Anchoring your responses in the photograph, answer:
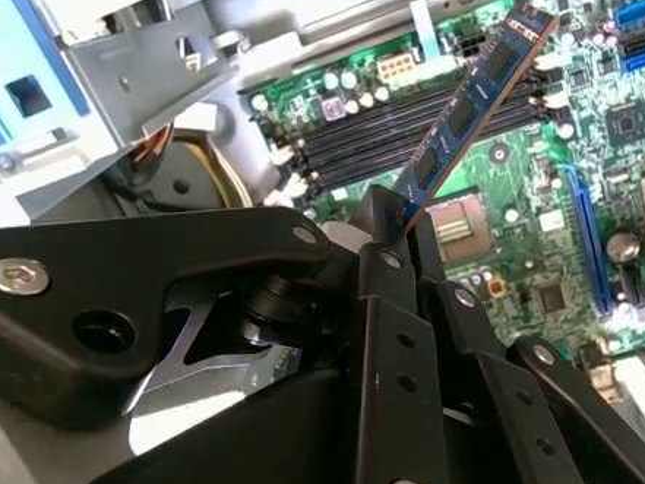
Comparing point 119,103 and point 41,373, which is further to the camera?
point 119,103

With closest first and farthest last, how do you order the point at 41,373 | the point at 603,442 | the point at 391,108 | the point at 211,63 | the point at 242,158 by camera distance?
1. the point at 41,373
2. the point at 603,442
3. the point at 211,63
4. the point at 391,108
5. the point at 242,158

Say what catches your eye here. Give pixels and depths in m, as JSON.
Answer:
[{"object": "ram", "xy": [477, 110], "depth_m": 0.139}]

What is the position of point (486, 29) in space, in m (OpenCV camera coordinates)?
(0.086, -0.111, 0.296)

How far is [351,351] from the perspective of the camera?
0.09 meters

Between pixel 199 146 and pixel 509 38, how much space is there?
9.40 inches

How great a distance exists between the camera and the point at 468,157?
32.8cm

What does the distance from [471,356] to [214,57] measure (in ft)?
0.81

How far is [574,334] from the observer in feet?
1.22

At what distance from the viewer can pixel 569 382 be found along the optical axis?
107 millimetres

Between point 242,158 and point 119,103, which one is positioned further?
point 242,158

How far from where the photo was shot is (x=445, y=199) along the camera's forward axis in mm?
339

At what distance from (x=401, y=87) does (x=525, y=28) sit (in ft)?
0.60

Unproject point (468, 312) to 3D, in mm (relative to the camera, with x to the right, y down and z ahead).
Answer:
(31, 15, 119)

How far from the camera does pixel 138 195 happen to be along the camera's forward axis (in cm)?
37.1

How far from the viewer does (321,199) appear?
350 mm

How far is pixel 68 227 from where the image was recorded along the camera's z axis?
3.30 inches

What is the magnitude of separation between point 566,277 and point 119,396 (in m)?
0.34
